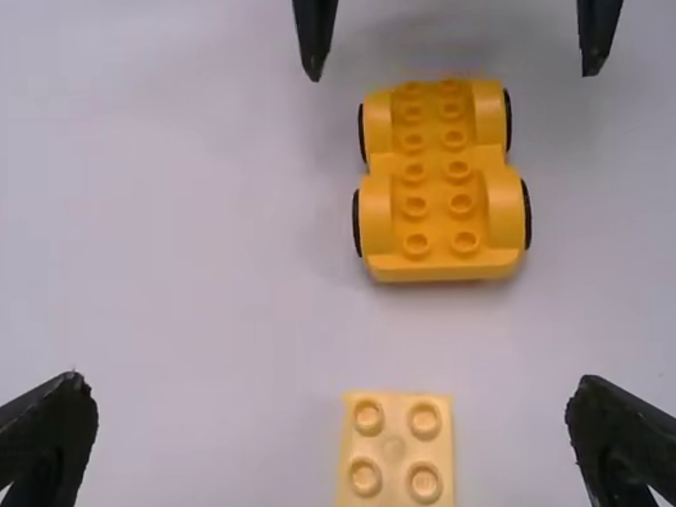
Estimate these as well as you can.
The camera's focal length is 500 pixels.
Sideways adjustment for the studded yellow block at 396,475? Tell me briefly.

18 mm to the right.

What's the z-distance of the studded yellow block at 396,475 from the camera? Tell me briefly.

Close to 134 mm.

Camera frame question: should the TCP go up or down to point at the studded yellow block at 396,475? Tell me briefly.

Down from the camera's view.

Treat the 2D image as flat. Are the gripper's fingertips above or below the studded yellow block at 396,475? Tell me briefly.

The gripper's fingertips appear above the studded yellow block at 396,475 in the 2D image.

